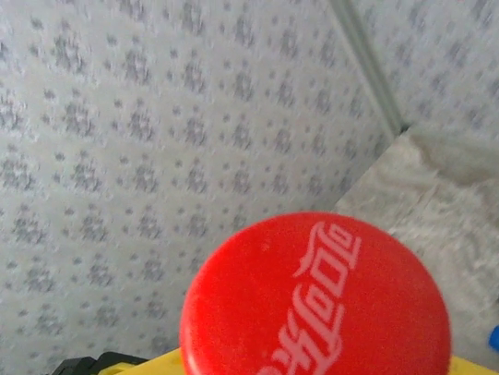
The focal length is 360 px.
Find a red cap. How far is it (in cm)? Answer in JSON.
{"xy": [316, 341], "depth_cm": 4.7}
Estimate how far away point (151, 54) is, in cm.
54.1
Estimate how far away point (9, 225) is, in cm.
52.6
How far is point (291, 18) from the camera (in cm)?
62.7
